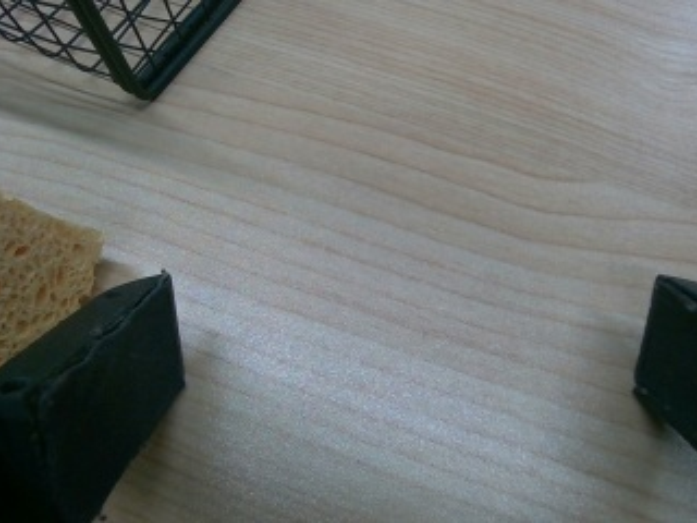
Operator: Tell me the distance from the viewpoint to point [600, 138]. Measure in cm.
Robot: Somewhere near 12.2 cm.
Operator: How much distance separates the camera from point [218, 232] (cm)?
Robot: It's roughly 11.3 cm from the lens.
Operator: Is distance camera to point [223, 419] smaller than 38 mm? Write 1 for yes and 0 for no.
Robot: 0
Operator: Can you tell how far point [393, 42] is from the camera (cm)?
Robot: The depth is 14.0 cm.
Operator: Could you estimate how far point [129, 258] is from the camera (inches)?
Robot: Roughly 4.4 in.
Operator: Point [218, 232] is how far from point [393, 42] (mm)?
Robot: Somewhere around 78 mm.
